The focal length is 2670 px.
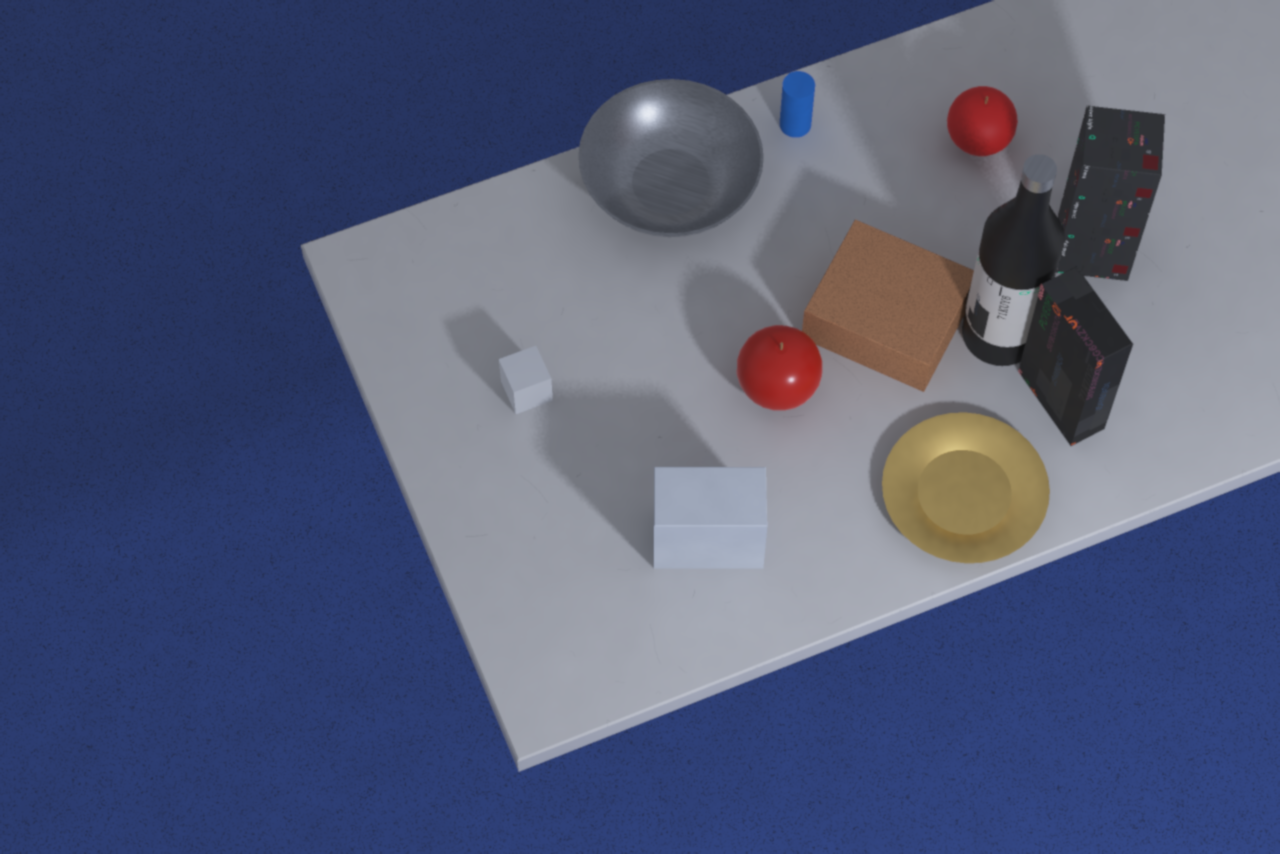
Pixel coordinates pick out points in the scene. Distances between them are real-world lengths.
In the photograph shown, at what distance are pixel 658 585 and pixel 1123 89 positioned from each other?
0.742 meters

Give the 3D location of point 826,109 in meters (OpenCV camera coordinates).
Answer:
(0.193, -0.329, 2.763)

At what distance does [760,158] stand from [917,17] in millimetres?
1018

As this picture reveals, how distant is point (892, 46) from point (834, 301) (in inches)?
13.87

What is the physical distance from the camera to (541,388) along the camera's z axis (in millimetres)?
2579

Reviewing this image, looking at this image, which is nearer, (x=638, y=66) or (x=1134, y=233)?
(x=1134, y=233)

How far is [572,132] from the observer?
3.535m

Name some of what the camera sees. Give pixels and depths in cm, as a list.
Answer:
- box (710, 517): 244.6 cm

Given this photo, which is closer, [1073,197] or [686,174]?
[1073,197]

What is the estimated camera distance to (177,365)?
3.378 meters

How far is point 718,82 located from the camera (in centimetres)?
357.1

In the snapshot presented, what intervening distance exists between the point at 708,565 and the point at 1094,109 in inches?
22.26

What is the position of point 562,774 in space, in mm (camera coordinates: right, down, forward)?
(-91, 408, 3130)

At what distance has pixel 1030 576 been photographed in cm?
324.3

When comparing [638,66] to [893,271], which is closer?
[893,271]

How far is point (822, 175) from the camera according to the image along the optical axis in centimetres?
272.7

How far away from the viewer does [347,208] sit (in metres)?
3.483

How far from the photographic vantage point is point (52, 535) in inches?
128.77
